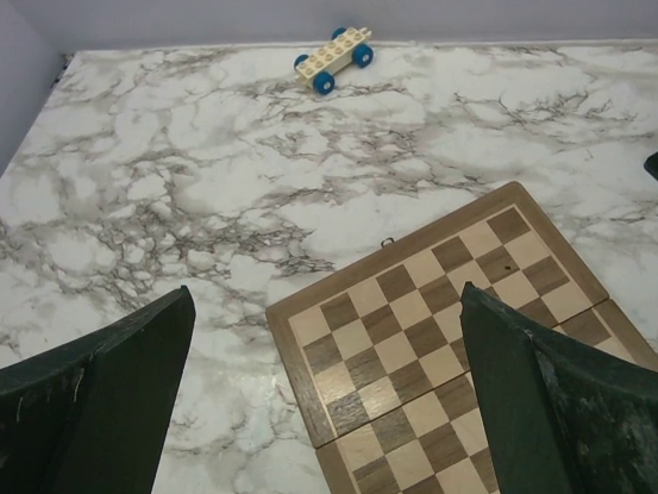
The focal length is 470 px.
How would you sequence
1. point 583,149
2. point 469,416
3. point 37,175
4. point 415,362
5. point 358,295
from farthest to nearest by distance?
point 37,175
point 583,149
point 358,295
point 415,362
point 469,416

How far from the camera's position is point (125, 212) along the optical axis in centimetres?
61.3

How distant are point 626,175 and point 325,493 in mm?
426

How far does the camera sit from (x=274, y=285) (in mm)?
513

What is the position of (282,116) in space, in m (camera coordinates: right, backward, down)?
(-0.061, -0.616, -0.173)

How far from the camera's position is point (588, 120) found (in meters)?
0.50

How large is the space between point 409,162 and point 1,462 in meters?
0.50

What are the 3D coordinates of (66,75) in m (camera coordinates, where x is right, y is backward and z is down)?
(-0.436, -0.777, -0.284)

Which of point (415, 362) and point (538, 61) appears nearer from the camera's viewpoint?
point (415, 362)

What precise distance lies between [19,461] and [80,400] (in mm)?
16

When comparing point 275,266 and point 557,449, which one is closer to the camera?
point 557,449

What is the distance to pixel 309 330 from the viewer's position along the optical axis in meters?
0.45

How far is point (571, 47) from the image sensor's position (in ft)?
1.80

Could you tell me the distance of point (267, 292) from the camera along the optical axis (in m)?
0.51

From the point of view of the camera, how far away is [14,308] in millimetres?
591

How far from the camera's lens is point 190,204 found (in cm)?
59.1

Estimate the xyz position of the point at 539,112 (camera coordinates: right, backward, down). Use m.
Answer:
(0.241, -0.520, -0.154)

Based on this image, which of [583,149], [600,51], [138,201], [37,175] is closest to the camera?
[583,149]

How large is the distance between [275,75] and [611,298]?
500 mm

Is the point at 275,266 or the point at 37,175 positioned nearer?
the point at 275,266

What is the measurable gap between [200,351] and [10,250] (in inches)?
13.37

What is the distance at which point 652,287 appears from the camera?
0.41 meters

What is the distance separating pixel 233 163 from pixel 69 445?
541mm
